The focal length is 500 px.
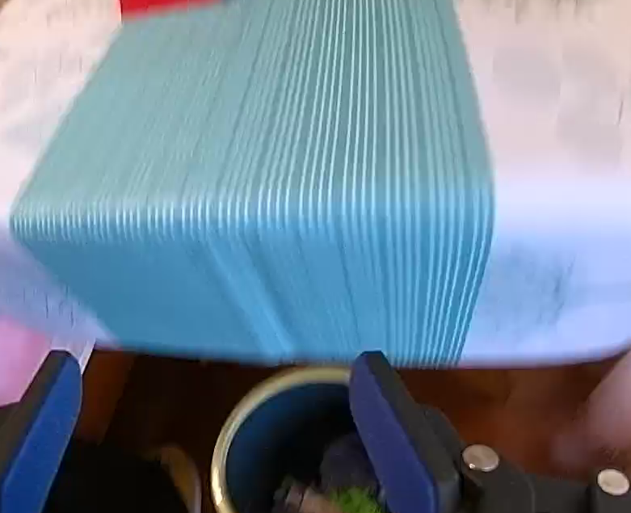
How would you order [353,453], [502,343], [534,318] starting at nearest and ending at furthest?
[534,318] < [502,343] < [353,453]

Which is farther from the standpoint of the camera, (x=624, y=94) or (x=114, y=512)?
(x=114, y=512)

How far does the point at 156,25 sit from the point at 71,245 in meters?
0.175

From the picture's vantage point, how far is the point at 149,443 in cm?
81.0

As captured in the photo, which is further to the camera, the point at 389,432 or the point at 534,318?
the point at 534,318

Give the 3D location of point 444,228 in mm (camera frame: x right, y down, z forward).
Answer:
(49, -10, 181)

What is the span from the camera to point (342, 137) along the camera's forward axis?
0.203m

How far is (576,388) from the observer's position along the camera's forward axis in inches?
29.39

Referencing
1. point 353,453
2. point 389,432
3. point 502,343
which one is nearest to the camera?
point 389,432

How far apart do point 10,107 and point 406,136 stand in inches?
10.71

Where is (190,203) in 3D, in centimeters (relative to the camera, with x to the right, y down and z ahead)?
(-5.2, -2.2, 20.0)

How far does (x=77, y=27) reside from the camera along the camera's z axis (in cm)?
33.6

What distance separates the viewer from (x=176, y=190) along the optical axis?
20.6 centimetres

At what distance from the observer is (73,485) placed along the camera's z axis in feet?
1.462

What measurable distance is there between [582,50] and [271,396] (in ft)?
1.649

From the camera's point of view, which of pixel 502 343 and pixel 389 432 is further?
pixel 502 343

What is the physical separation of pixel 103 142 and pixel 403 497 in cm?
22.3

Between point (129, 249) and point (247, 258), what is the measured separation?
0.056m

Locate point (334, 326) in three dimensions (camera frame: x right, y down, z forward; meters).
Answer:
(0.010, 0.036, 0.250)

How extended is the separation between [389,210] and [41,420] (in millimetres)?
136

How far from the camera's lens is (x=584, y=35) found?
21.2 centimetres

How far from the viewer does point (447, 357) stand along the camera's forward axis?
10.68 inches

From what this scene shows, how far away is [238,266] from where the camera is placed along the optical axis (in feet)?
0.701
